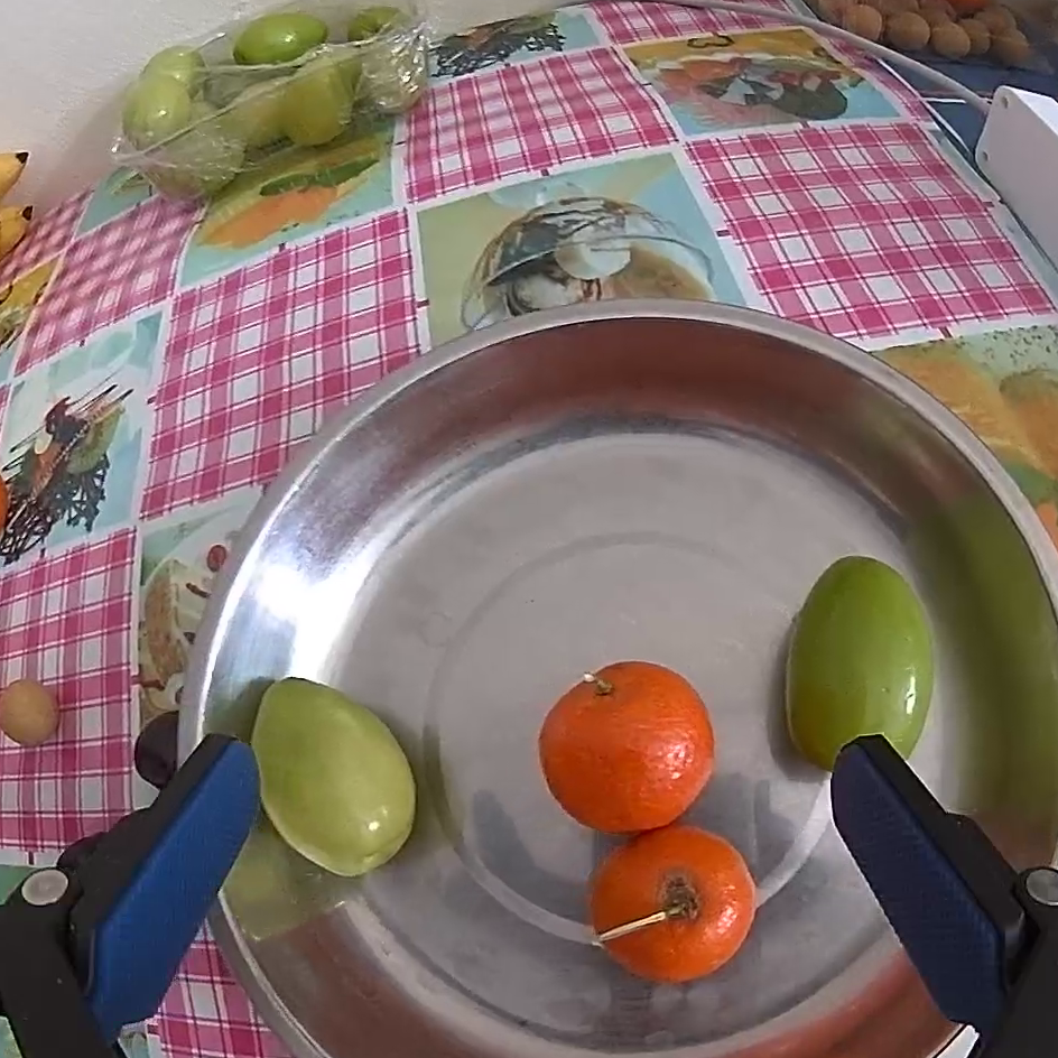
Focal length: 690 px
How wide does the hand have to open to take the large orange mandarin at column 628, row 743? Answer: 40 millimetres
Which is nearer to the camera, would you say: the large orange mandarin at column 628, row 743 or the steel bowl? Answer: the large orange mandarin
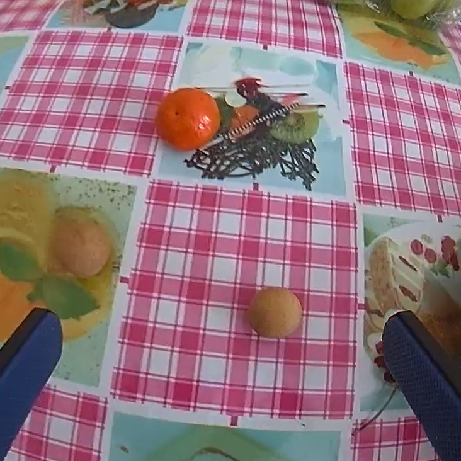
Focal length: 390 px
How wide does the hand have to open to take the small round tan-brown fruit at column 273, row 312? Answer: 27 millimetres
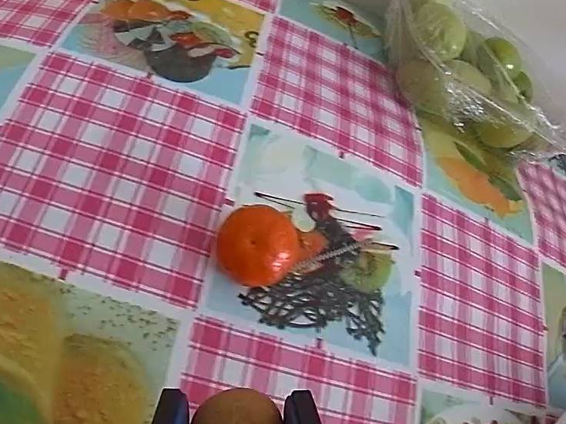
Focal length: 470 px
How wide does the hand have to open to take the orange at column 258, row 239? Answer: 37 millimetres
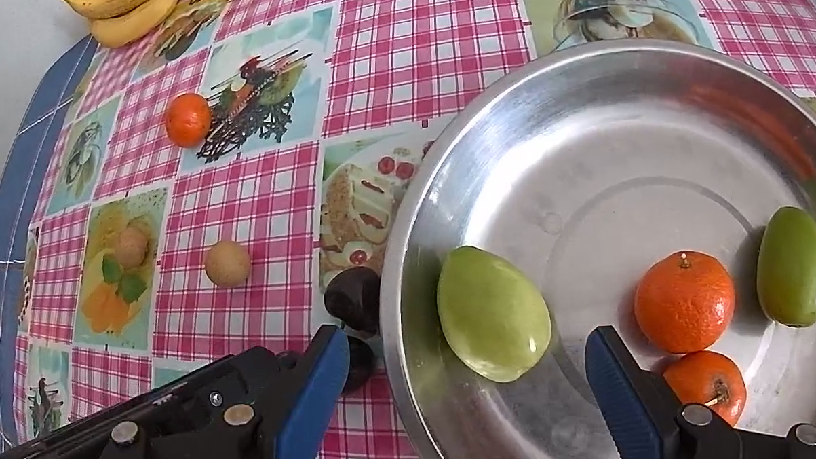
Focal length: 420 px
How wide does the hand have to open to take the green mango at column 493, row 314? Answer: 52 millimetres
